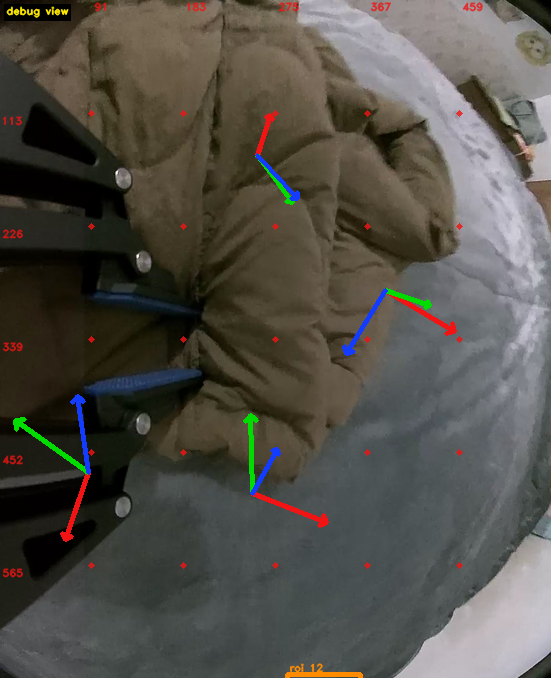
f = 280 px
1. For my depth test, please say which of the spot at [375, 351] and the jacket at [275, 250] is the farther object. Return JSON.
{"answer": "spot at [375, 351]"}
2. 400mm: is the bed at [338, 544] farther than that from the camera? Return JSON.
{"answer": false}
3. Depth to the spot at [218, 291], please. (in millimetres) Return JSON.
{"answer_mm": 113}
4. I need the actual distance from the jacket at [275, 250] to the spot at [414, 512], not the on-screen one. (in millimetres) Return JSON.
{"answer_mm": 303}
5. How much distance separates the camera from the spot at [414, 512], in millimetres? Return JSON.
{"answer_mm": 238}
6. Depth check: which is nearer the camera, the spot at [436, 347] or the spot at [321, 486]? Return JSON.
{"answer": "spot at [321, 486]"}
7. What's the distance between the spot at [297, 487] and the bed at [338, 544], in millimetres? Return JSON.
{"answer_mm": 86}
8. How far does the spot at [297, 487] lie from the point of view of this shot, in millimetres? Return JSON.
{"answer_mm": 172}
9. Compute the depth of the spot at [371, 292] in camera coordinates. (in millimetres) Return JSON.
{"answer_mm": 178}
